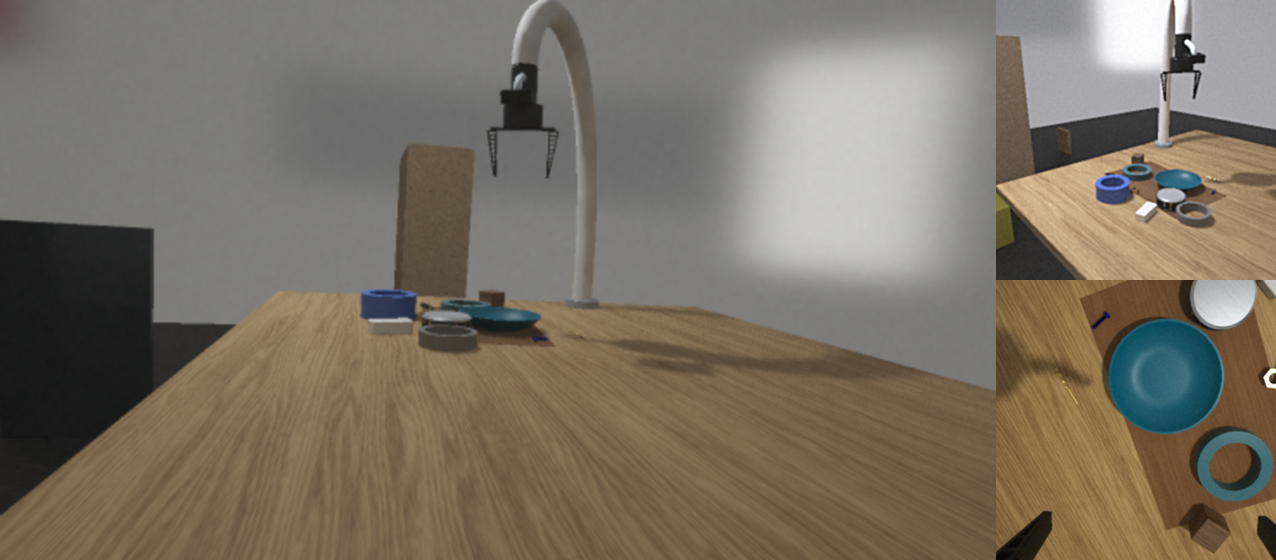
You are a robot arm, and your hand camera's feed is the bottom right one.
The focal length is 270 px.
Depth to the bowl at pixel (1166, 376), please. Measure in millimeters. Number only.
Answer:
396
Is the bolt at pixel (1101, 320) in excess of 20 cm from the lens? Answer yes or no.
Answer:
yes
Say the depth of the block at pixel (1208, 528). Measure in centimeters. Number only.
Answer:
41.0
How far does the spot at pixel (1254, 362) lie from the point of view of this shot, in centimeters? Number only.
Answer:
38.6
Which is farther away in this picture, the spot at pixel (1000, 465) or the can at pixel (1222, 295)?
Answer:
spot at pixel (1000, 465)
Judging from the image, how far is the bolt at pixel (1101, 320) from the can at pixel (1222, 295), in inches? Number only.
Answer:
6.5
